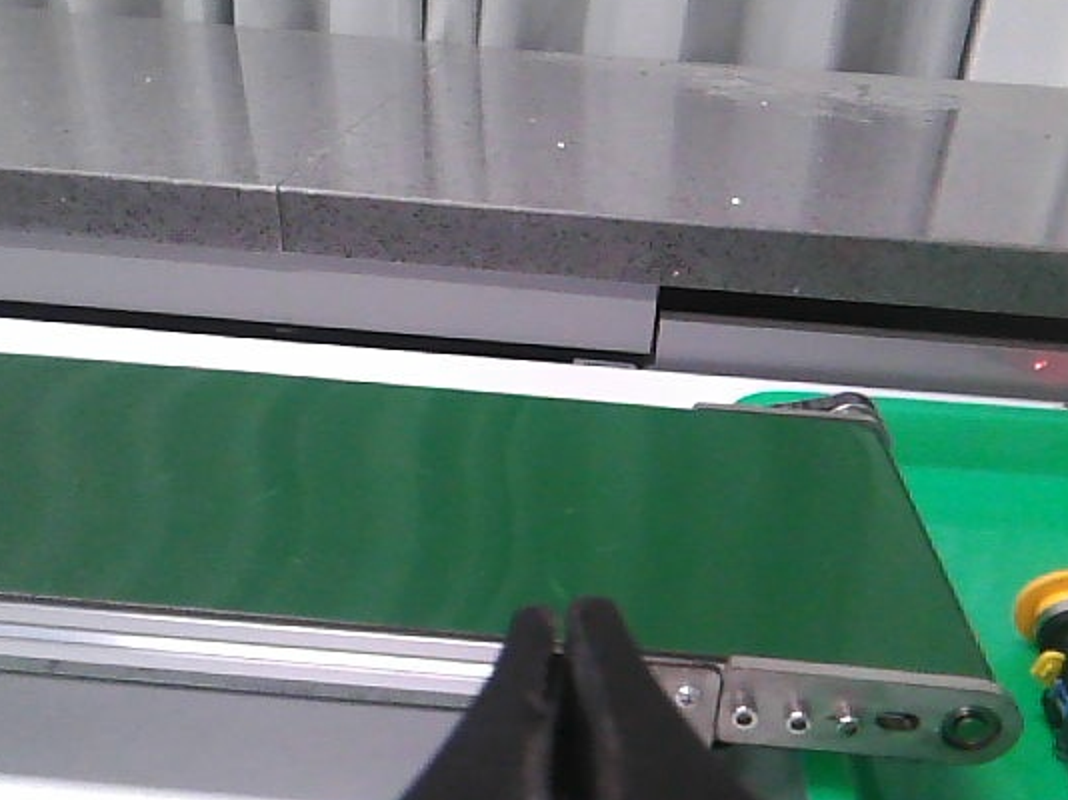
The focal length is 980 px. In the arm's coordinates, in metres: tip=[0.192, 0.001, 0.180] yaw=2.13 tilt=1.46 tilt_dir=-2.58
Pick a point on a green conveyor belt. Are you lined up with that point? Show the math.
Green conveyor belt: pixel (423, 495)
Where the gripper would land if lowered vertically: below the image
Error right in the image: about -0.048 m
Error up in the image: about 0.196 m
Image right, in the arm's axes = (cos(yaw), sin(yaw)) = (cos(2.13), sin(2.13)) = (-0.531, 0.848)
Image up, in the arm's axes = (-sin(yaw), cos(yaw)) = (-0.848, -0.531)
Move = error right * image right + error up * image up = -0.048 * (-0.531, 0.848) + 0.196 * (-0.848, -0.531) = (-0.141, -0.145) m
New position = tip + move = (0.192, 0.001) + (-0.141, -0.145) = (0.051, -0.144) m
Distance to move = sqrt((-0.141)^2 + (-0.145)^2) = 0.202 m
Lined up (within 0.02 m)? 0.202 >= 0.02, so no
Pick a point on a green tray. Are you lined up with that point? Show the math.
Green tray: pixel (1045, 473)
Where the gripper would land if lowered vertically: below the image
Error right in the image: about 0.241 m
Error up in the image: about 0.342 m
Image right, in the arm's axes = (cos(yaw), sin(yaw)) = (cos(2.13), sin(2.13)) = (-0.531, 0.848)
Image up, in the arm's axes = (-sin(yaw), cos(yaw)) = (-0.848, -0.531)
Move = error right * image right + error up * image up = 0.241 * (-0.531, 0.848) + 0.342 * (-0.848, -0.531) = (-0.418, 0.023) m
New position = tip + move = (0.192, 0.001) + (-0.418, 0.023) = (-0.226, 0.024) m
Distance to move = sqrt((-0.418)^2 + 0.023^2) = 0.419 m
Lined up (within 0.02 m)? 0.419 >= 0.02, so no
